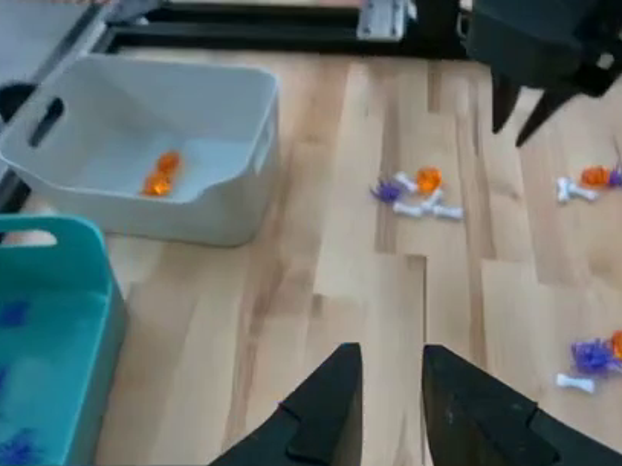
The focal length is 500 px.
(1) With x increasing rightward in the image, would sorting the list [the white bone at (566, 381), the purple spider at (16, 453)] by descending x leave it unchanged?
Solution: Yes
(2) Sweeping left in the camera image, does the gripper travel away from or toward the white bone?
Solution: Away from
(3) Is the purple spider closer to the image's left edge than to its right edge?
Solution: Yes
